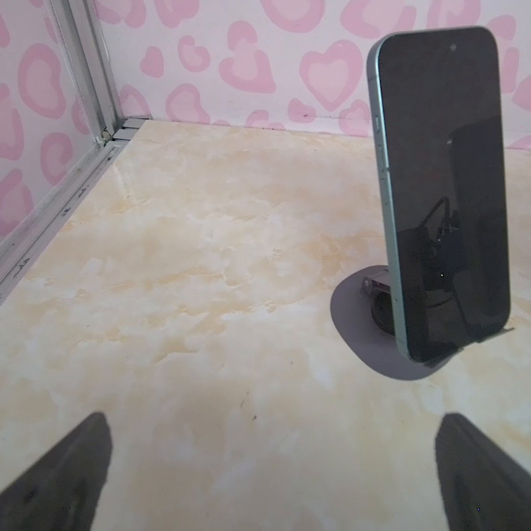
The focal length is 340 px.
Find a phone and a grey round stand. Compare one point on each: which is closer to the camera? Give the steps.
Phone: at (433, 71), depth: about 15.5 cm
Grey round stand: at (372, 344), depth: about 22.6 cm
Depths: 15.5 < 22.6
Closer to the camera: phone
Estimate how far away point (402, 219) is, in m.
0.159
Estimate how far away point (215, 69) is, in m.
0.426
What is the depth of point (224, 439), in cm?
18.5
